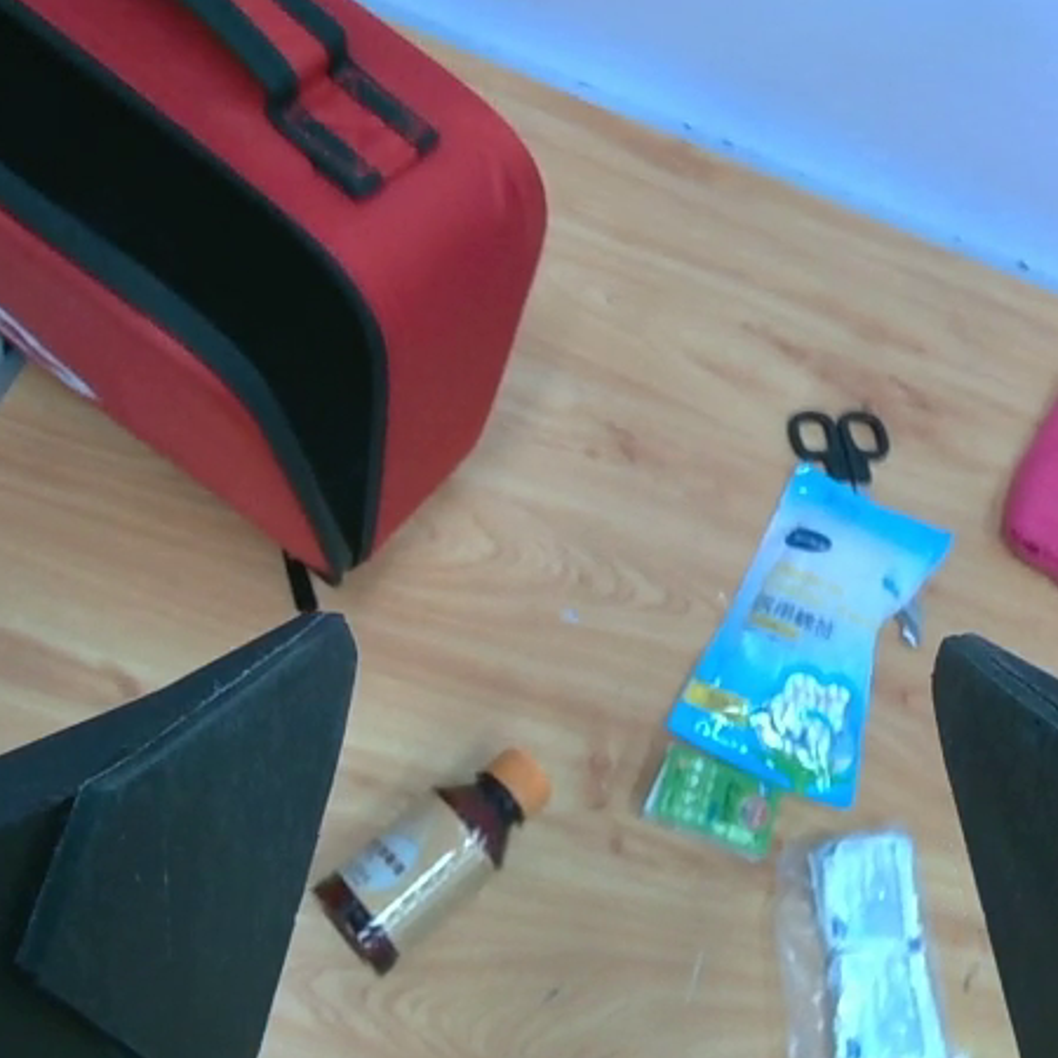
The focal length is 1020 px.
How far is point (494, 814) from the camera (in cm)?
42.0
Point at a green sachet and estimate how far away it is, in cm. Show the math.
Position in the image: (711, 802)
Edges: (656, 778), (775, 824)
Size in the image = sqrt((775 - 656)**2 + (824 - 778)**2) = 128 px
True size ~ 5.8 cm
Distance = focal length * true size / size in the image = 1020 * 5.8 / 128 = 46.2 cm
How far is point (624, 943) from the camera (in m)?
0.443
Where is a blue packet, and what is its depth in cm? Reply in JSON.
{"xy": [774, 697], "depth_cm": 49.5}
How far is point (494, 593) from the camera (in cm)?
49.7
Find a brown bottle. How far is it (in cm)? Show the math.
Position in the image: (422, 868)
Edges: (344, 935), (536, 765)
Size in the image = sqrt((536 - 344)**2 + (935 - 765)**2) = 256 px
True size ~ 9.9 cm
Distance = focal length * true size / size in the image = 1020 * 9.9 / 256 = 39.4 cm
